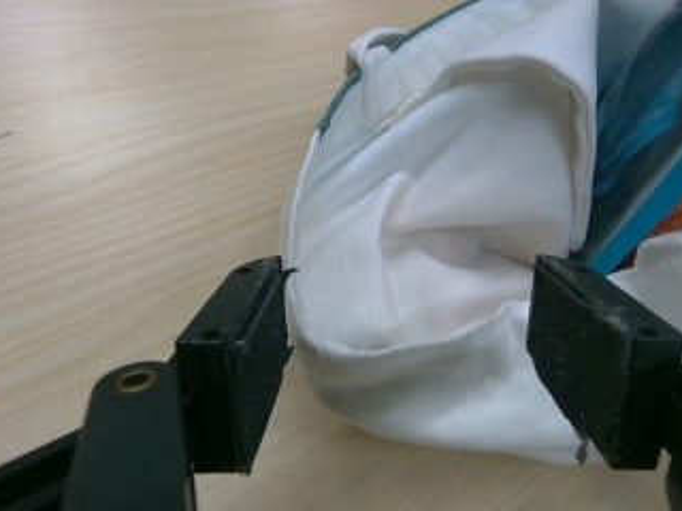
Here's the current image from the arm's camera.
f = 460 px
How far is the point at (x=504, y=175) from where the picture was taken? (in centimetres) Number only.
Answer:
16.5
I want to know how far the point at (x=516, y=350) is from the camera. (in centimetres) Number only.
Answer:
13.1
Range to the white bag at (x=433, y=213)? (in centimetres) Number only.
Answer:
17.0
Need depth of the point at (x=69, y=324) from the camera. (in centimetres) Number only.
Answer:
18.1
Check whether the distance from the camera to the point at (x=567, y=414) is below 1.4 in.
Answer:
nope
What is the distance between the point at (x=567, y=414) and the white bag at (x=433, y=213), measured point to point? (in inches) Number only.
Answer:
3.9
